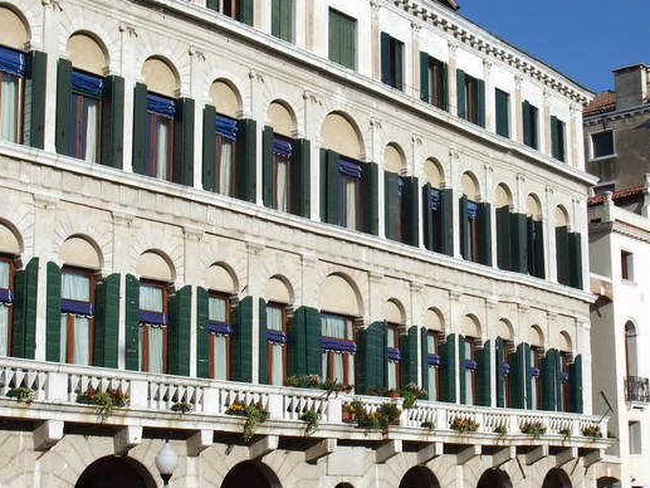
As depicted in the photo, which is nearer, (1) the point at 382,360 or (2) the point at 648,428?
(1) the point at 382,360

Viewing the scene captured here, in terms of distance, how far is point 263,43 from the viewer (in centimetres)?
3022

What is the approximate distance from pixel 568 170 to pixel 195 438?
17957 mm

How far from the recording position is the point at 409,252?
110 ft

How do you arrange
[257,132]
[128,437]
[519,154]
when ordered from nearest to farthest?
[128,437]
[257,132]
[519,154]

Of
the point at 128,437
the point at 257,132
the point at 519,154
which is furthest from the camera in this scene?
the point at 519,154

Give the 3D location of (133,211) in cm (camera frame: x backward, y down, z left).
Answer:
(-2690, -63, 378)

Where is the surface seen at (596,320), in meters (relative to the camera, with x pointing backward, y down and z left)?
(-42.84, 2.46, -8.80)

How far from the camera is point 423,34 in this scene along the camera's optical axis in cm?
3548

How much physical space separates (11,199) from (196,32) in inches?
248

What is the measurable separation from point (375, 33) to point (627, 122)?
23.1 metres

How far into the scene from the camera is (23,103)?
2574 centimetres

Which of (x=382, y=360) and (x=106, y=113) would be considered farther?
(x=382, y=360)

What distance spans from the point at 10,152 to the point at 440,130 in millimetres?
13904

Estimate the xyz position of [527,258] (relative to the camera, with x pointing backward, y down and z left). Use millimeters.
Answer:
(-38170, 411, -5818)

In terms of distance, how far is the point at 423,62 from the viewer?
116 feet

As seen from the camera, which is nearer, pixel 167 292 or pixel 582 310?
pixel 167 292

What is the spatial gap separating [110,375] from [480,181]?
15039mm

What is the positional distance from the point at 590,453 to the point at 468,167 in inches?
364

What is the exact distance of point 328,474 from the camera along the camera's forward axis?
29.6 metres

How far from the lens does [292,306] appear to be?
98.5 ft

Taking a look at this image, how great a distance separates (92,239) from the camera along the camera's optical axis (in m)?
26.1

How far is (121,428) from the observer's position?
82.4 ft
